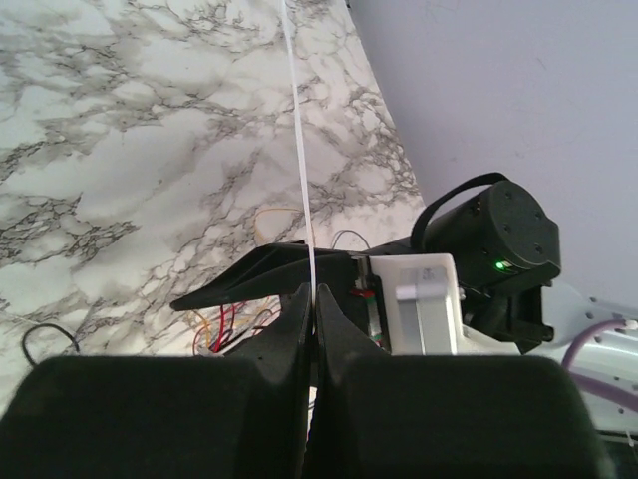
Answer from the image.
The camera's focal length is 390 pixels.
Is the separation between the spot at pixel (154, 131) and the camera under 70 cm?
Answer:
Yes
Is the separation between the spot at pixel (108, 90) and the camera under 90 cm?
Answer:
Yes
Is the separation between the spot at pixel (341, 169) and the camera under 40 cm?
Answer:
No
